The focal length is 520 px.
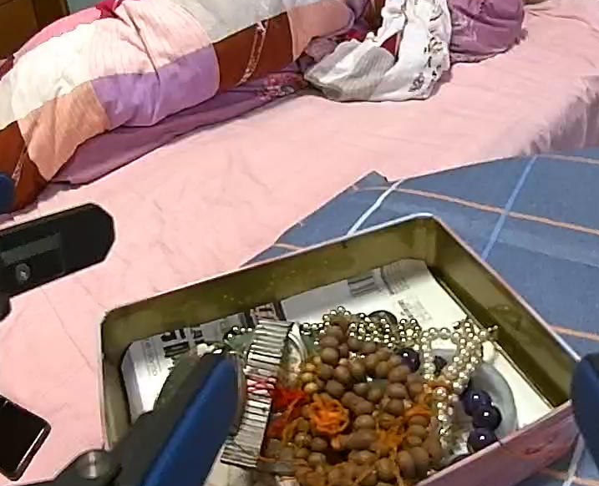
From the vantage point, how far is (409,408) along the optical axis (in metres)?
0.199

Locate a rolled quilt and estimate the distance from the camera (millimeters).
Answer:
(180, 55), 851 millimeters

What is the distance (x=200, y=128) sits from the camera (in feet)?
3.118

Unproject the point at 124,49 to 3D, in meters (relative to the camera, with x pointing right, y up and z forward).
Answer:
(-0.332, 0.344, 0.856)

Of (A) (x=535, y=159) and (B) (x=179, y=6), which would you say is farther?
(B) (x=179, y=6)

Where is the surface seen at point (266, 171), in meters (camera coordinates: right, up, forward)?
(-0.050, 0.106, 0.768)

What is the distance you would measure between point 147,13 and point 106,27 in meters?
0.088

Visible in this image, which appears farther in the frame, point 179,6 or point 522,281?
point 179,6

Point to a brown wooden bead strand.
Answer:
(365, 410)

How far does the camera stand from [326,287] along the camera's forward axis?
30.1 cm

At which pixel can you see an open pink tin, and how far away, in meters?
[281,266], 0.279 meters

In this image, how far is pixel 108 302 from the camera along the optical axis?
590 millimetres

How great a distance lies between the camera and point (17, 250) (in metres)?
0.126

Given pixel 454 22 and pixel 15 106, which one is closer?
pixel 15 106

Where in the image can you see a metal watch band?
(266, 365)

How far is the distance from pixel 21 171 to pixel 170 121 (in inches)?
11.60

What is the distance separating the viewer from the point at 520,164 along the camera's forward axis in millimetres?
381

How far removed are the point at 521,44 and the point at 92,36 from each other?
97.1 cm

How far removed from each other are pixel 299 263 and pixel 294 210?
394 mm

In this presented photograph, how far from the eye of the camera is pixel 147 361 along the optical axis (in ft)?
0.900

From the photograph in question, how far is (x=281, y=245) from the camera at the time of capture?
14.31 inches
